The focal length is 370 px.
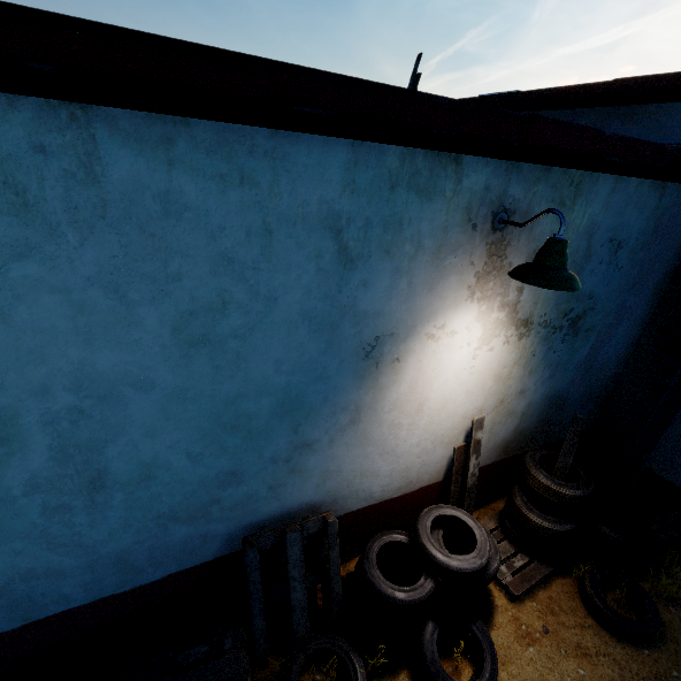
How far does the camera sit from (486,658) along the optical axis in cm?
306

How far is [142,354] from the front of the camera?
2069mm

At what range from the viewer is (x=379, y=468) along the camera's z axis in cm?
347

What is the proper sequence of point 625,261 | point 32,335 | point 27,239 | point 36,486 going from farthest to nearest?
point 625,261
point 36,486
point 32,335
point 27,239

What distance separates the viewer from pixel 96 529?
2.43 meters

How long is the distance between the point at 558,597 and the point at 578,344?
272 cm

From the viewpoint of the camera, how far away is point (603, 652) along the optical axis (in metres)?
3.38

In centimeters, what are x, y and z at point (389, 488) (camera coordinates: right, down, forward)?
(50, 151, 369)

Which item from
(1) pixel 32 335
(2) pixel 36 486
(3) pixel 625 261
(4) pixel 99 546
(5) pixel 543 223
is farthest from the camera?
(3) pixel 625 261

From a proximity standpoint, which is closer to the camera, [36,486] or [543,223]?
[36,486]

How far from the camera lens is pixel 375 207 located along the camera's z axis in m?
2.29

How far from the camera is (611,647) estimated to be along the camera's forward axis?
11.3 ft

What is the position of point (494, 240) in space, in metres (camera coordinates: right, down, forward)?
(1.18, -0.76, 2.83)

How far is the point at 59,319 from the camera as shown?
182 cm

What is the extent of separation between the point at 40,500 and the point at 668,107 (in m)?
6.81

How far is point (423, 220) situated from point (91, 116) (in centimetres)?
184

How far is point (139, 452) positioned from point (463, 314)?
2570mm

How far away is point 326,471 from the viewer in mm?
3164

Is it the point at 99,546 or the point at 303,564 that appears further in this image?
the point at 303,564

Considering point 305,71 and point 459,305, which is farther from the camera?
point 459,305

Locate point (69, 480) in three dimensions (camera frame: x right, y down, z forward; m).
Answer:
(-1.63, 0.84, 2.20)

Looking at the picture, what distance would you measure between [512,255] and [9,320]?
3.25 m

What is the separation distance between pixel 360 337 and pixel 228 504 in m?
1.66
